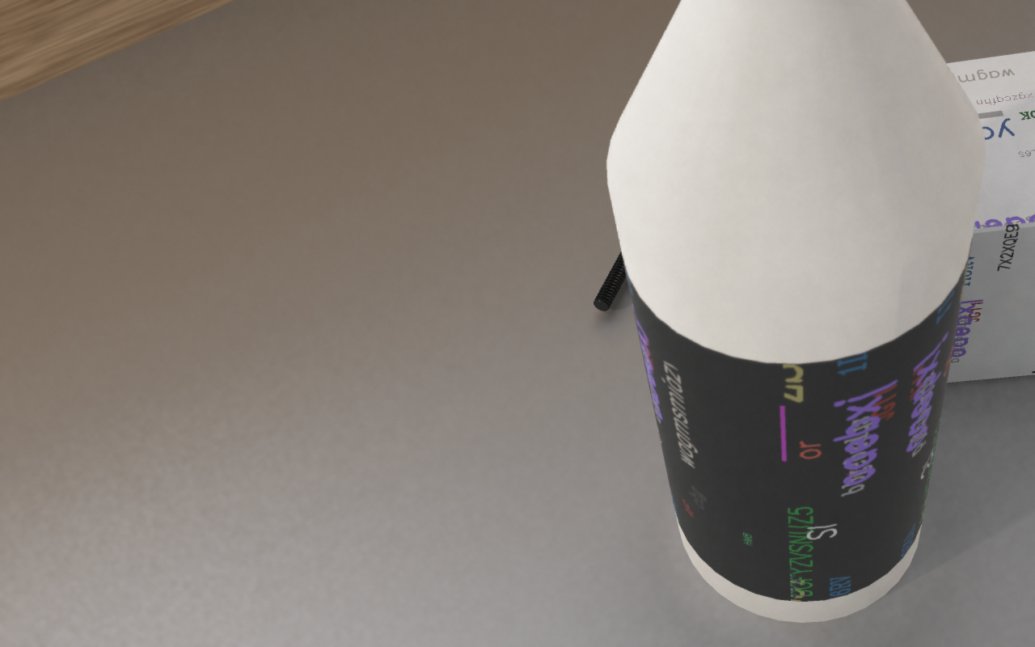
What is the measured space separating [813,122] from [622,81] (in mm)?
283

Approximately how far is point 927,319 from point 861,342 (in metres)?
0.015

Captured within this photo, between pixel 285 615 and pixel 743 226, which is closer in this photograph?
pixel 743 226

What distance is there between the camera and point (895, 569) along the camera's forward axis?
303 millimetres

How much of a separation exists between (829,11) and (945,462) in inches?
7.76

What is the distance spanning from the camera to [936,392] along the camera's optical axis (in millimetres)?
242

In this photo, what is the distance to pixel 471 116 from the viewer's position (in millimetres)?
462

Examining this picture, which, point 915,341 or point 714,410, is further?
point 714,410

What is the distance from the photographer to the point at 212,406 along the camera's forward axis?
400 mm

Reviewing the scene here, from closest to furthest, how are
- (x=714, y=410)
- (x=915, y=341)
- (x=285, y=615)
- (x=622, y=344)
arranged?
(x=915, y=341) < (x=714, y=410) < (x=285, y=615) < (x=622, y=344)

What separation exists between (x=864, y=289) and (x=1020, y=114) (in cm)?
14.8

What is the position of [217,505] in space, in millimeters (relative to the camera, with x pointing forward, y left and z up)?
(374, 100, -61)

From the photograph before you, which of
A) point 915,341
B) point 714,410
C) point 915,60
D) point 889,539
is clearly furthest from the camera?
point 889,539

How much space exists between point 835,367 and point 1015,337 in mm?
142

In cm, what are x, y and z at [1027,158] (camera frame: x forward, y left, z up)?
(29.9, -13.5, 4.4)

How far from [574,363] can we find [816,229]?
195 mm

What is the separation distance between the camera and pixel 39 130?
1.693ft

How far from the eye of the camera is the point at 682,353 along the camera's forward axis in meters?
0.225

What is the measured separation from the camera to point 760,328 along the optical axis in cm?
20.4

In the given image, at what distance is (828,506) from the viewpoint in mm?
256

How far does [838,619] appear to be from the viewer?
310mm

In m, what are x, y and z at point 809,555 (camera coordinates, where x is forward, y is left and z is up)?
(0.277, -0.072, -0.057)

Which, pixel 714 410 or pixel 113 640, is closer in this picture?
pixel 714 410
